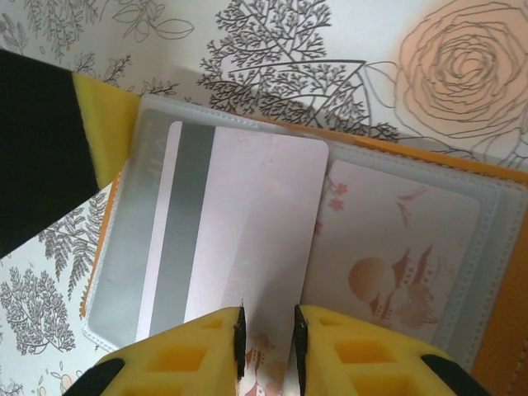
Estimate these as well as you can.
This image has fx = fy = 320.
(1) Which side of the patterned card seen at x=396, y=247 would you tap to send it away from the middle of the picture, left or right?
Solution: left
(2) Which side of the white card seen at x=239, y=223 is the midpoint between the white card seen at x=239, y=223 and the patterned card seen at x=396, y=247, right or left?
Solution: right
(3) Taking x to grow rightward, would the offset dx = x_centre - x_object for the card holder seen at x=507, y=330 be negative or positive?
Solution: negative
(4) The card holder seen at x=507, y=330 never gets reached by a sideways scan starting at the image centre if the scan goes which way, left or right?
Solution: left
